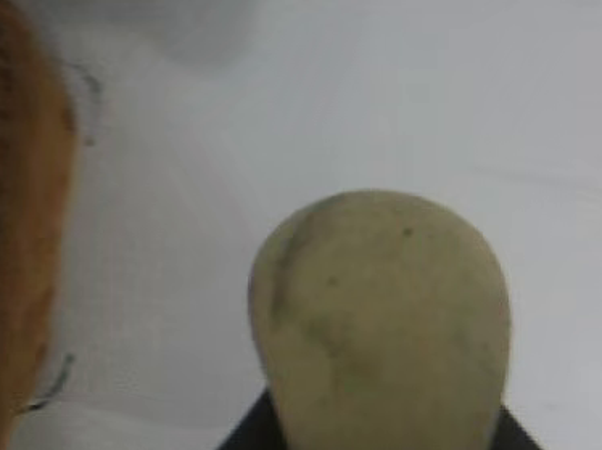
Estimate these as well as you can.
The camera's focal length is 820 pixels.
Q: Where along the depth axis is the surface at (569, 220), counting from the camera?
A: 12.5 inches
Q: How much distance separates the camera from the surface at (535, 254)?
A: 12.5 inches
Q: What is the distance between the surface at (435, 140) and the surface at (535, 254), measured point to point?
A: 2.4 inches
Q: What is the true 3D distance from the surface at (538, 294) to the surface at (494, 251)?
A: 0.9 inches
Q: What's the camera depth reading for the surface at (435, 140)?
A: 12.8 inches
